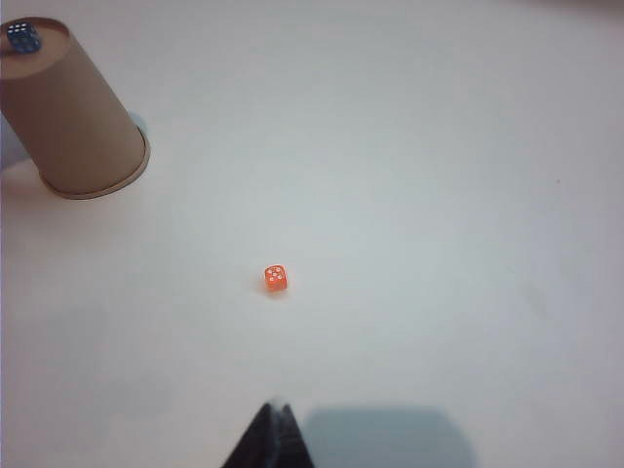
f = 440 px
**Question:** How far left or right should I steer the arm to line up with the orange die at pixel (274, 273)?
**Answer:** 2.0 cm left

**Question:** How far is the blue die at pixel (22, 34) from where the fingertips are?
**Answer:** Around 25.1 cm

**Question:** remaining end effector advance to the orange die at pixel (274, 273)?
**Answer:** Around 15.0 cm

